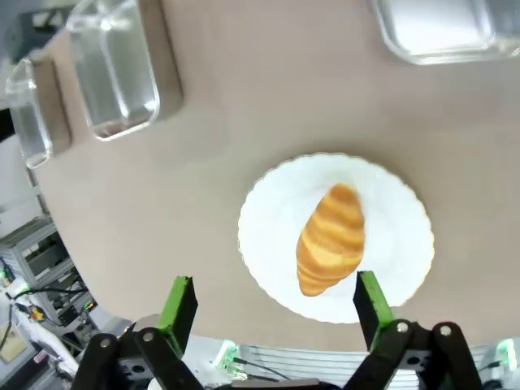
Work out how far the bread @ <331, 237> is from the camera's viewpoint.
273 millimetres
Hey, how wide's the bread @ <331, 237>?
67 millimetres
